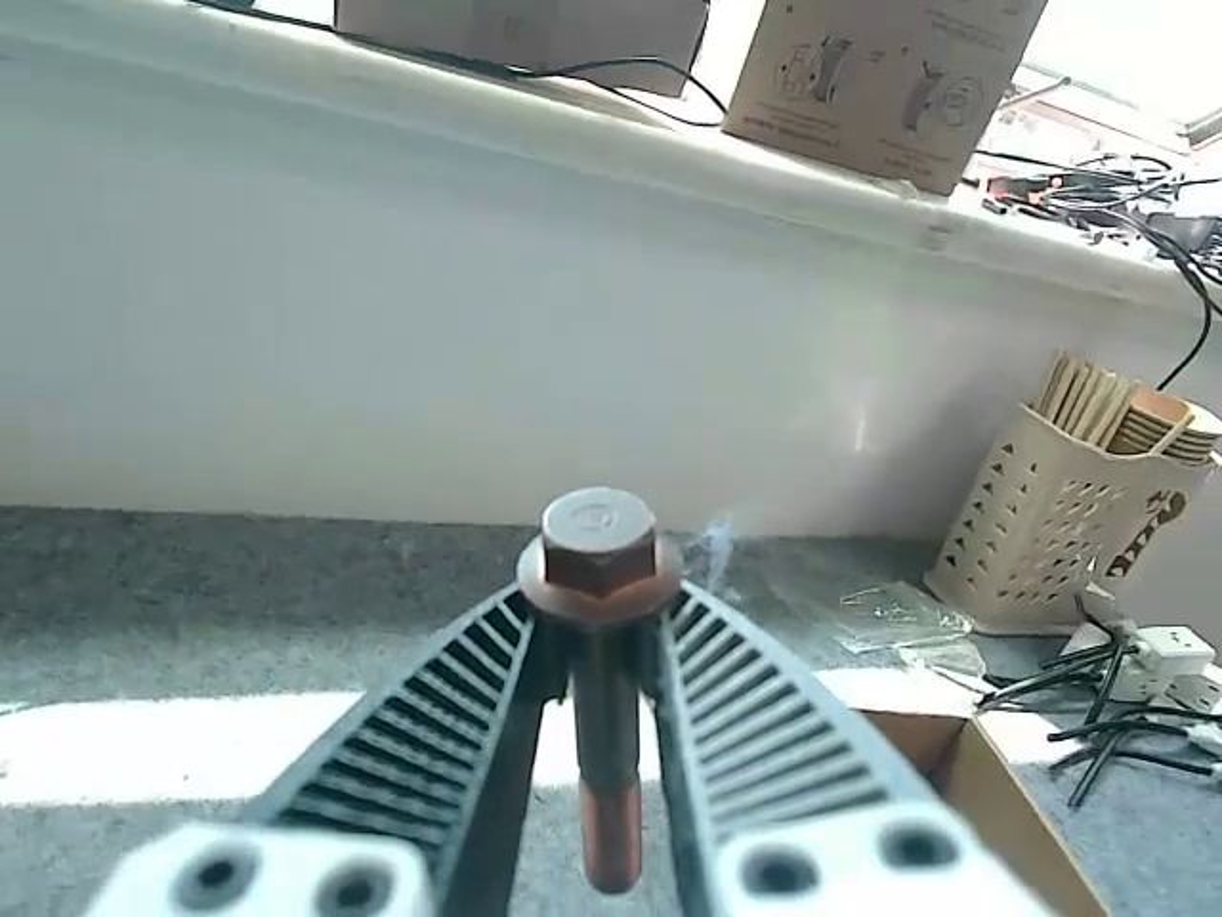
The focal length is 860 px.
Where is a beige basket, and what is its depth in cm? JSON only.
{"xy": [1054, 507], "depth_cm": 57.7}
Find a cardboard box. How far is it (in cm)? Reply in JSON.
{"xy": [881, 86], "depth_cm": 53.7}
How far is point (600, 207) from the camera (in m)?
0.48
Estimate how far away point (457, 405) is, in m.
0.52
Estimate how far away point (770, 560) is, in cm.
63.0
